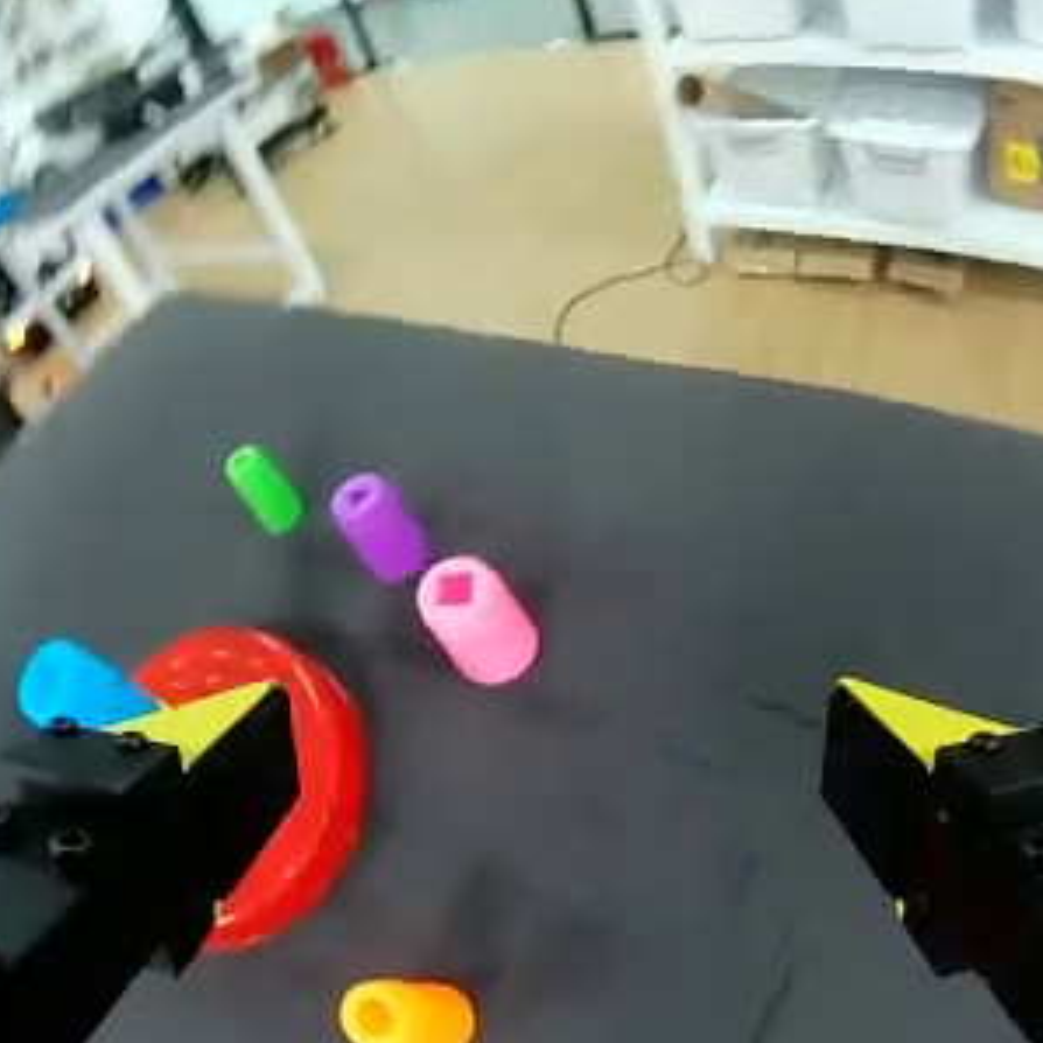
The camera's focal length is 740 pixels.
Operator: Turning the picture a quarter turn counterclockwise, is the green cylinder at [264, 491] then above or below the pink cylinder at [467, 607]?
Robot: below
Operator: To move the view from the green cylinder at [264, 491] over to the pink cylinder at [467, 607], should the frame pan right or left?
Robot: right
